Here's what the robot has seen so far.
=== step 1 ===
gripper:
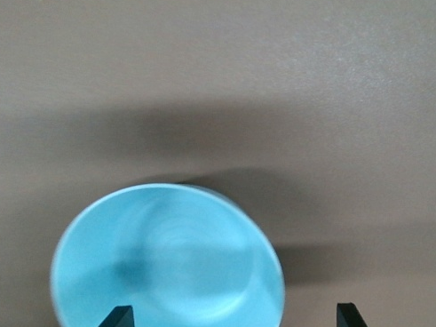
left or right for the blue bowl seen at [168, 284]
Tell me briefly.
Looks like left.
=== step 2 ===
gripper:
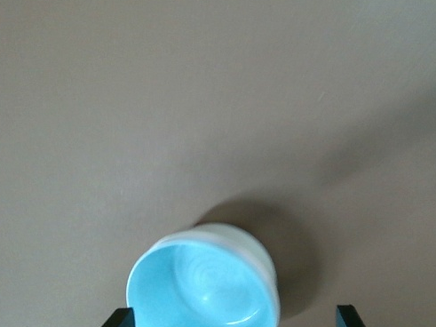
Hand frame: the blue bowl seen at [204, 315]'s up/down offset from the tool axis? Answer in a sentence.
You need 65 mm down.
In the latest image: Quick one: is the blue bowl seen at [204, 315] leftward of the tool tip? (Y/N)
Y
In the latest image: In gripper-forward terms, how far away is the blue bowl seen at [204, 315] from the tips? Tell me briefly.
Looks like 125 mm.
